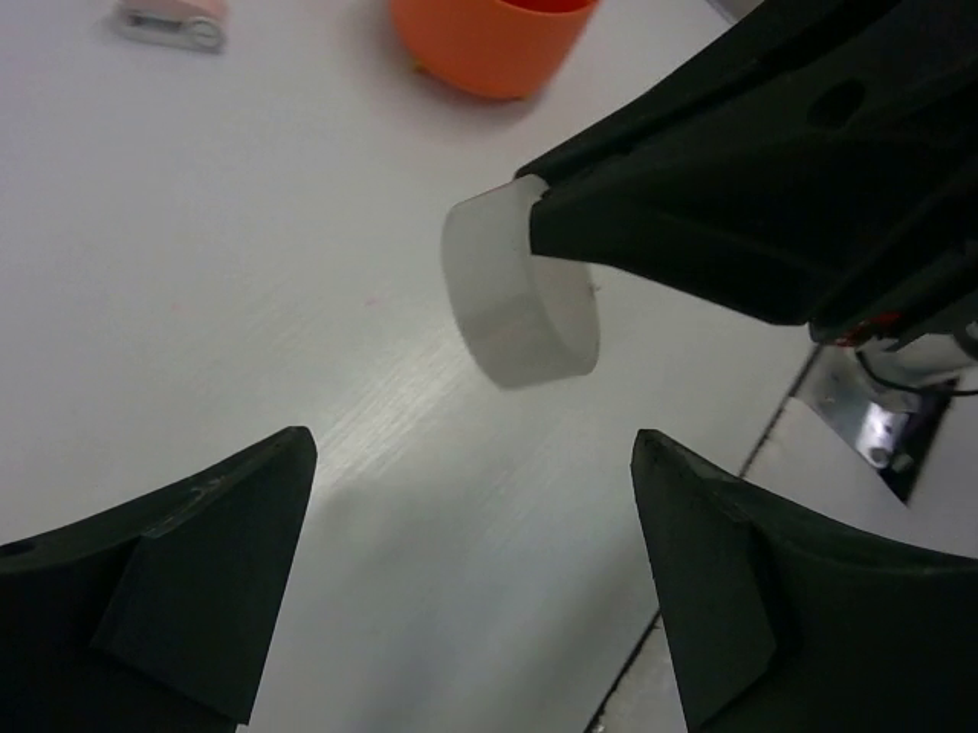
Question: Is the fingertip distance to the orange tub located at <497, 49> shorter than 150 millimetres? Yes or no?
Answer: No

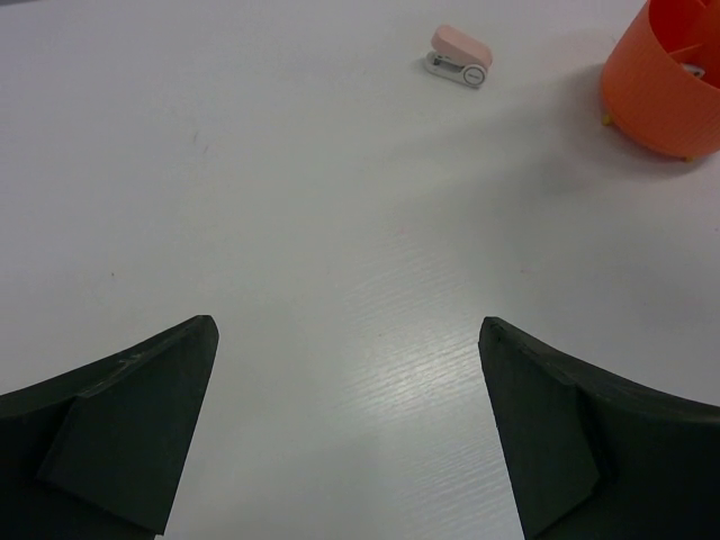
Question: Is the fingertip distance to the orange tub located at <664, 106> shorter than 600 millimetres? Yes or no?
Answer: Yes

